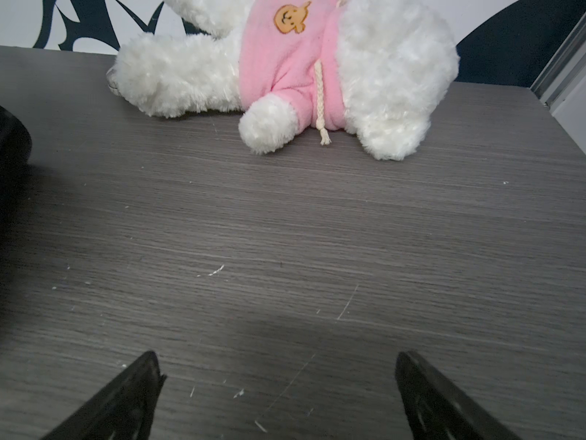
**Question:** How far in front of the end effector tip, along its axis, is the pink shirt at column 288, row 75? Reply in plain English.
**Answer:** 0.186 m more.

**Question:** How far is the pink shirt at column 288, row 75 displaced vertically from the end effector's aim, in the end effector frame? Reply in plain English.
**Answer:** I'd say 0.098 m up.

